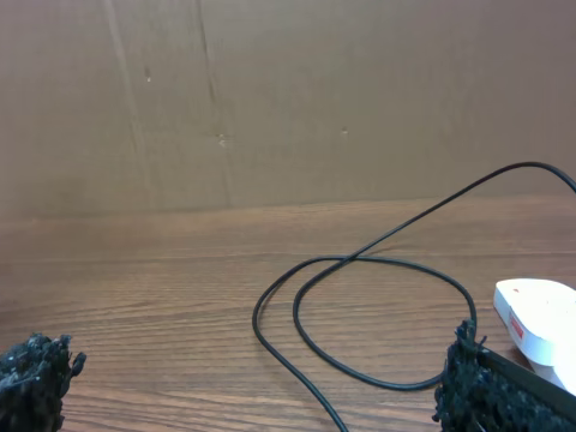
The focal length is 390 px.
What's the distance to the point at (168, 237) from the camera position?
Close to 58.3 centimetres.
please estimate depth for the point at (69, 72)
That's 59.4 centimetres.
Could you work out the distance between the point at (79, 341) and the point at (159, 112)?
~36.9 centimetres
